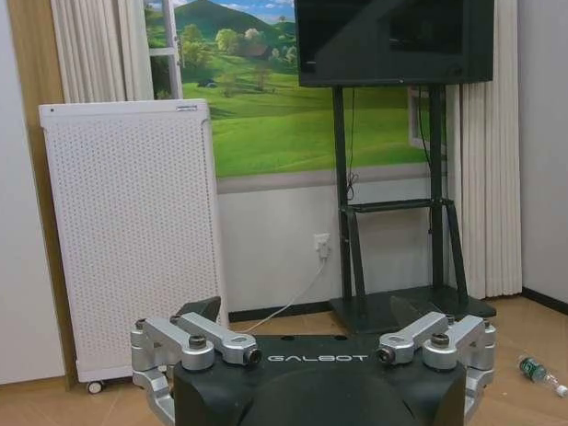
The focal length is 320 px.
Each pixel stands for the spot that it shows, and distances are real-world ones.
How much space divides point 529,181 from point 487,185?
0.660 feet

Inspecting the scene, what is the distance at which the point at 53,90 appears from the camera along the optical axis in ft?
3.712

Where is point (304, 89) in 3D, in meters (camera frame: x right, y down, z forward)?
(0.091, -0.550, 1.443)

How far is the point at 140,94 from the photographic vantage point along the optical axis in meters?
1.254

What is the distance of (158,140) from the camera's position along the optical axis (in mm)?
960

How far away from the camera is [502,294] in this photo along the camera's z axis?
1.607 metres

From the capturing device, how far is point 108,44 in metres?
1.227

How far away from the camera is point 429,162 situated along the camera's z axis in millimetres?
1517

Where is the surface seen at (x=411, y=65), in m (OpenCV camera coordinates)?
(0.515, -0.597, 1.313)

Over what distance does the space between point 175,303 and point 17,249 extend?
19.32 inches

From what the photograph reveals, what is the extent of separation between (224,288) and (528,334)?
120.9 cm

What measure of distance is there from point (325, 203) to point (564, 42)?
3.830ft

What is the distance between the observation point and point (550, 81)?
1.399 meters

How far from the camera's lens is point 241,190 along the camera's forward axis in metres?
1.451

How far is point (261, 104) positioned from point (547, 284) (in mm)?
1534

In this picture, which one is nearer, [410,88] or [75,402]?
[75,402]

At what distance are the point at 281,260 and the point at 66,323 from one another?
2.831 feet

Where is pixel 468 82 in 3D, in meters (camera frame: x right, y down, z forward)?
(0.784, -0.557, 1.379)

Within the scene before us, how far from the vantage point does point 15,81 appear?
2.931 ft

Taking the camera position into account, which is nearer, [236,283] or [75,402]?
[75,402]
